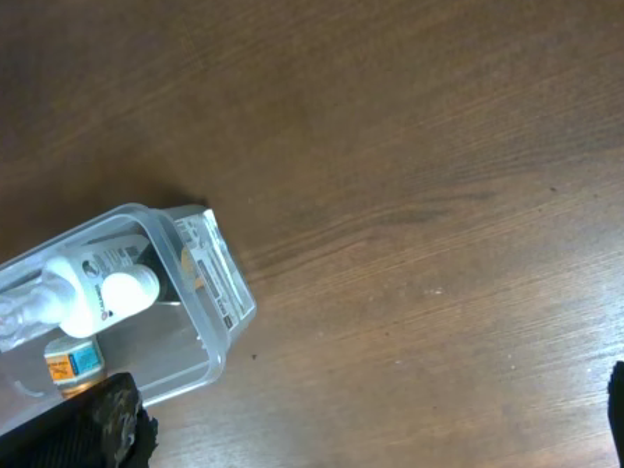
### Give the 3D distance separating the surface at [300, 386] and the surface at [57, 298]. Use inches.
8.3 in

### What is the distance between the camera and the surface at [440, 432]? Use inches.
15.3 in

### Which is farther out, the surface at [57, 298] or the surface at [173, 154]?
the surface at [173, 154]

### Work out how far the surface at [292, 362] is from the camera's viewpoint. Use inches.
16.2 in

### I need to know if the surface at [242, 17] is closer than 8 in to the camera. Return a boolean.
false

### Estimate how far from the lens the surface at [282, 175] is. Use inches.
14.9 in

### From where this photo was taken, how far away is the surface at [300, 386]? Use inches.
16.4 in

